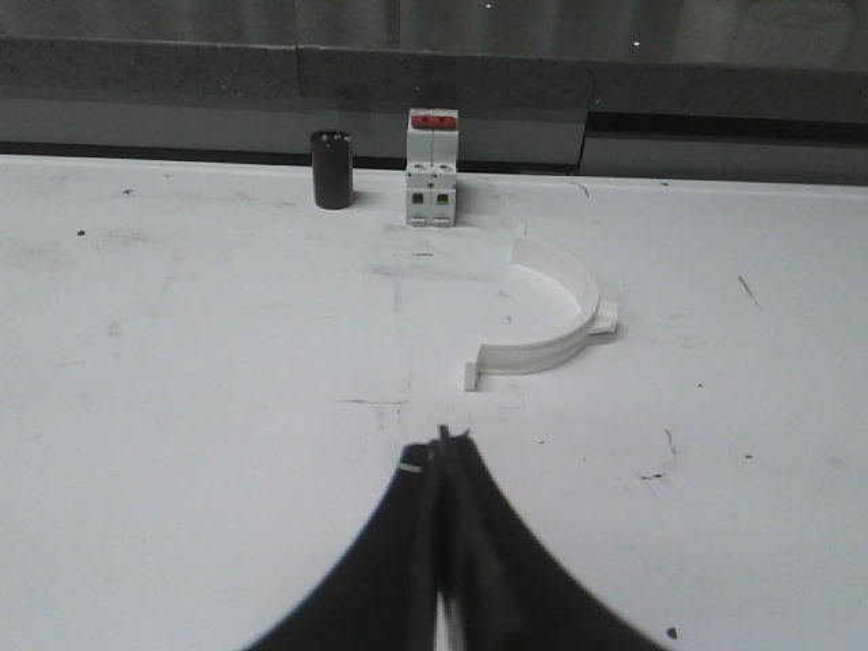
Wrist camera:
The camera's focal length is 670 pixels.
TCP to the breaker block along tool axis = 372 mm
